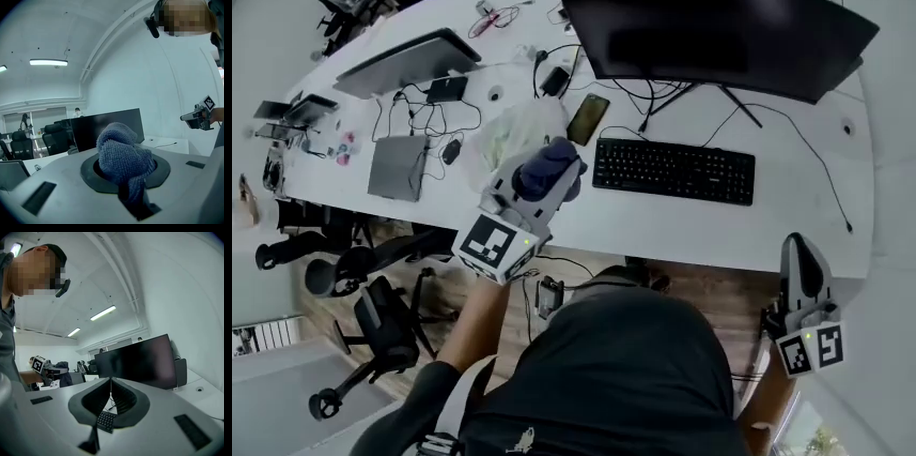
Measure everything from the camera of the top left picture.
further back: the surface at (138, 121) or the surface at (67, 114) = The surface at (67, 114)
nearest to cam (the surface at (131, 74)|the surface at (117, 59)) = The surface at (131, 74)
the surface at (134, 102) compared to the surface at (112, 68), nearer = The surface at (134, 102)
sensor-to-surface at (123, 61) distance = 121 cm
